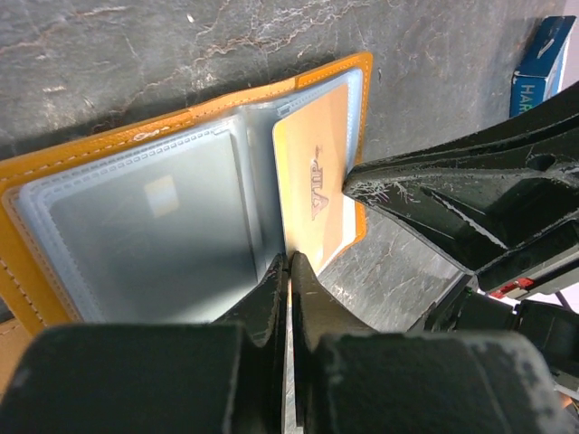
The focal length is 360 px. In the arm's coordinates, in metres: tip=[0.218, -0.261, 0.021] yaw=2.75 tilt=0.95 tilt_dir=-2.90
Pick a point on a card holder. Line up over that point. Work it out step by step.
Card holder: at (157, 230)
Spot straight below the gripper: (264, 254)
Offset right in the image ≈ -0.054 m
Offset up in the image ≈ 0.032 m
Image right, in the arm's axes = (cos(yaw), sin(yaw)) = (cos(2.75), sin(2.75)) = (-0.924, 0.382)
Image up, in the arm's axes = (-sin(yaw), cos(yaw)) = (-0.382, -0.924)
Move = offset right × image right + offset up × image up = -0.054 × (-0.924, 0.382) + 0.032 × (-0.382, -0.924) = (0.038, -0.050) m
Target = tip + move = (0.218, -0.261) + (0.038, -0.050) = (0.256, -0.311) m
Distance to move = √(0.038² + (-0.050)²) = 0.063 m
Lined up already (within 0.02 m)? 0.063 ≥ 0.02, so no
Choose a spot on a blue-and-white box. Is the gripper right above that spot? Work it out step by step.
Blue-and-white box: at (537, 79)
Spot straight below the gripper: (264, 254)
Offset right in the image ≈ 0.387 m
Offset up in the image ≈ 0.079 m
Image right, in the arm's axes = (cos(yaw), sin(yaw)) = (cos(2.75), sin(2.75)) = (-0.924, 0.382)
Image up, in the arm's axes = (-sin(yaw), cos(yaw)) = (-0.382, -0.924)
Move = offset right × image right + offset up × image up = 0.387 × (-0.924, 0.382) + 0.079 × (-0.382, -0.924) = (-0.388, 0.075) m
Target = tip + move = (0.218, -0.261) + (-0.388, 0.075) = (-0.170, -0.186) m
Distance to move = √((-0.388)² + 0.075²) = 0.395 m
Lined up (within 0.02 m)? 0.395 ≥ 0.02, so no
